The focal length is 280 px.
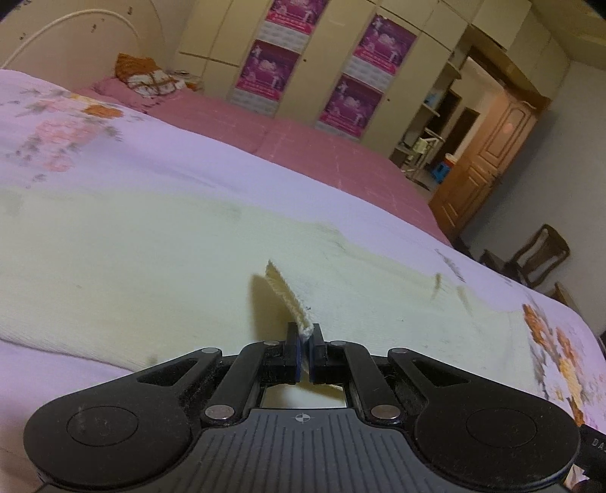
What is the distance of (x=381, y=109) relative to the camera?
2.14 metres

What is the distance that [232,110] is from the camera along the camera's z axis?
1.52 meters

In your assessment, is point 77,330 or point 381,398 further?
point 77,330

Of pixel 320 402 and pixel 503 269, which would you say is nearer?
pixel 320 402

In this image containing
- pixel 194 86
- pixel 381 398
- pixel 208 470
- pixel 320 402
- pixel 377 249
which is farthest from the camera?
pixel 194 86

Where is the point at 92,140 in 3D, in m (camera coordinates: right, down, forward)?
(-0.191, -0.110, 0.185)

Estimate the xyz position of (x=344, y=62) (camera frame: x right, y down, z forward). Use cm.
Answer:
(32.7, -160.6, 185.0)

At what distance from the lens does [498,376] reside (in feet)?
0.68

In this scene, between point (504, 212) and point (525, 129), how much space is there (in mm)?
945

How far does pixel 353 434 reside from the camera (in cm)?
5.4

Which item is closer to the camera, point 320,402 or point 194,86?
point 320,402

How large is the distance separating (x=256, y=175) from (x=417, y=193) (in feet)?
5.13

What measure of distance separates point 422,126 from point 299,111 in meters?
1.36

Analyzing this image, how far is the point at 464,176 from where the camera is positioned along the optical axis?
290.6 cm

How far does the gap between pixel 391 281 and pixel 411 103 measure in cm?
249.1

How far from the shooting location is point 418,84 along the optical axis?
1.96 m

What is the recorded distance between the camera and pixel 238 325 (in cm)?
14.3

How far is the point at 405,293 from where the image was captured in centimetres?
23.5

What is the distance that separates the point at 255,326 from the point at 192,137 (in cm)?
22.4

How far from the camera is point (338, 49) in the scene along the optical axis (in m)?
1.77

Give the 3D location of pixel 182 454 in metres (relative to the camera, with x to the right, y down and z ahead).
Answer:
(-0.025, 0.040, 0.044)

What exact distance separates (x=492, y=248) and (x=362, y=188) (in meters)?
2.19

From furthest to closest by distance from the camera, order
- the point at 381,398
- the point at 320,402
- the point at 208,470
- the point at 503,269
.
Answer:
1. the point at 503,269
2. the point at 320,402
3. the point at 381,398
4. the point at 208,470
